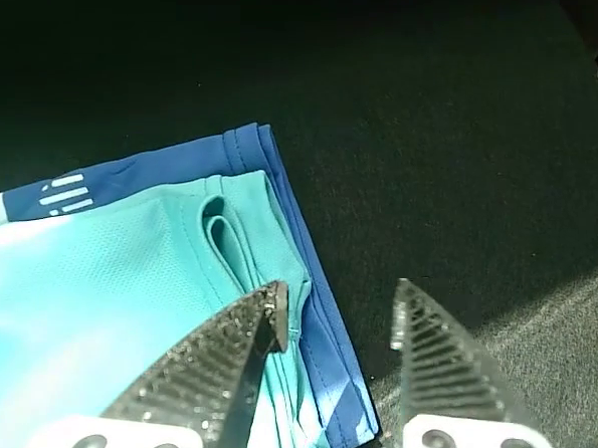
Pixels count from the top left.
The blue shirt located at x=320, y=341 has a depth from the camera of 21 cm.
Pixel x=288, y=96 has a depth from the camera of 26 cm.
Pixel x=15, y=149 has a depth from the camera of 23 cm.
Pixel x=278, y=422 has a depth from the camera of 19 cm.
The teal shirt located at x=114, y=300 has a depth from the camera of 19 cm.
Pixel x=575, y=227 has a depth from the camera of 26 cm.
